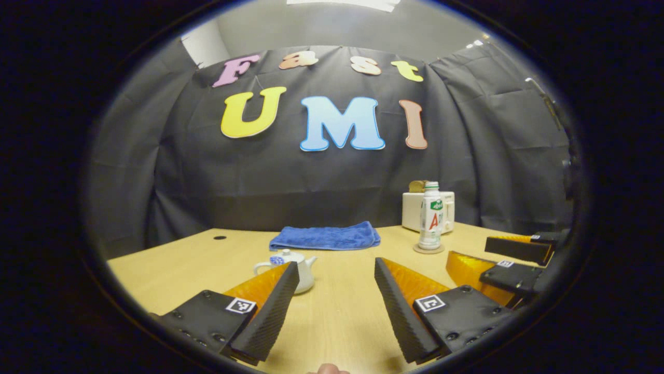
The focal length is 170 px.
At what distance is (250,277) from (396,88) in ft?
3.82

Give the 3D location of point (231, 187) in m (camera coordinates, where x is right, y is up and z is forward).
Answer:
(-0.487, 0.030, 0.687)

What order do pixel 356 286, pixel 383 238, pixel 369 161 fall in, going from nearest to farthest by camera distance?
pixel 356 286 → pixel 383 238 → pixel 369 161

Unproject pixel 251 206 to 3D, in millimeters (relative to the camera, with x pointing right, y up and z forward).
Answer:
(-376, -75, 698)

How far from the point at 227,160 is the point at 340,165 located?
554 millimetres

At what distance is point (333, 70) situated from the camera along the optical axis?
2.394ft

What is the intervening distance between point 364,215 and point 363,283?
1.500 feet

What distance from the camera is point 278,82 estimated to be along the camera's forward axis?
0.71 meters

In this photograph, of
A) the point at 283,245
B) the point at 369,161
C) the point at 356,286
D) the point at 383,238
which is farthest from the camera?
the point at 369,161

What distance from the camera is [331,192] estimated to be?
709 mm

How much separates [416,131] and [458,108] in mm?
423

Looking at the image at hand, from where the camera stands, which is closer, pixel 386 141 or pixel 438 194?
pixel 438 194

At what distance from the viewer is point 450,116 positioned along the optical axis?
2.328ft

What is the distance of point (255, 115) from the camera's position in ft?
2.28

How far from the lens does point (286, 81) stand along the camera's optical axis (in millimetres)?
716

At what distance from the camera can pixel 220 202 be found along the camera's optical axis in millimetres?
687

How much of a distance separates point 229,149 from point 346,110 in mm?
623

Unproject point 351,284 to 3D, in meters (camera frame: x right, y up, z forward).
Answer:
(0.037, -0.205, 0.280)

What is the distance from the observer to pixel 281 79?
715 mm

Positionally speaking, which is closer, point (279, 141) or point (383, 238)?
point (383, 238)

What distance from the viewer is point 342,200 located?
713 mm

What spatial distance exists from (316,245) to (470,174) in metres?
0.88

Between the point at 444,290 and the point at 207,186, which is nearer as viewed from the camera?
the point at 444,290
